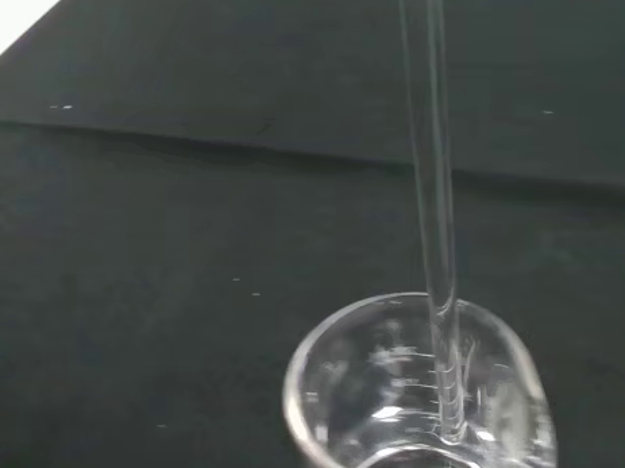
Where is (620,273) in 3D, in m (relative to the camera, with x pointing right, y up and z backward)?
(0.138, -0.018, -0.378)

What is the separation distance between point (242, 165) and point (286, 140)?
3.1cm

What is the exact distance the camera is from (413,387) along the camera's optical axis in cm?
27.7

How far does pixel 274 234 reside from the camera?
0.42m

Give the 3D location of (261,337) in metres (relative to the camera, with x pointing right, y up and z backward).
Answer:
(-0.024, -0.048, -0.376)

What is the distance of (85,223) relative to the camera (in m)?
0.45

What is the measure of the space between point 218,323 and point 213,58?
236 mm

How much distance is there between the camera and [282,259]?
0.41 meters

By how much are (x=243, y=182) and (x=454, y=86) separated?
0.14 metres

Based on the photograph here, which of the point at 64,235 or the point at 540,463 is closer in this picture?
the point at 540,463

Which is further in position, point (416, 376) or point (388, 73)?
point (388, 73)

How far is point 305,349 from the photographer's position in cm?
24.3

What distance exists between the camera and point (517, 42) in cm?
52.1

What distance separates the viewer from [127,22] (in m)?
0.61

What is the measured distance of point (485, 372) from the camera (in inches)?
9.89

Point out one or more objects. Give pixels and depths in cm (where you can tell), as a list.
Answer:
- beaker [423,448]
- rod [427,163]: 44.8 cm

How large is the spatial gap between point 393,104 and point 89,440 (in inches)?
10.29

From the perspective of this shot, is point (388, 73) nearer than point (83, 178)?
No
